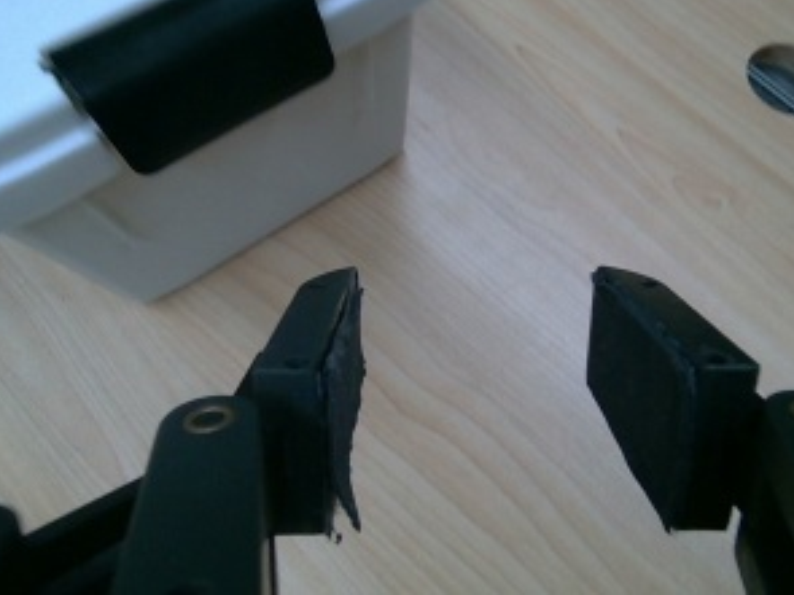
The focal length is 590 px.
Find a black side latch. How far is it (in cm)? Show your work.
Location: (176, 74)
Edge pixels: (93, 115), (318, 11)
Size in pixels = √((318 − 93)² + (115 − 11)²) = 248 px
Actual size ≈ 6.5 cm
Distance = focal length × actual size / size in pixels = 590 × 6.5 / 248 = 15.5 cm
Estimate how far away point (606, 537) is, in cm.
24.7
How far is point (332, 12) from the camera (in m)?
0.167
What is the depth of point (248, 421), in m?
0.067
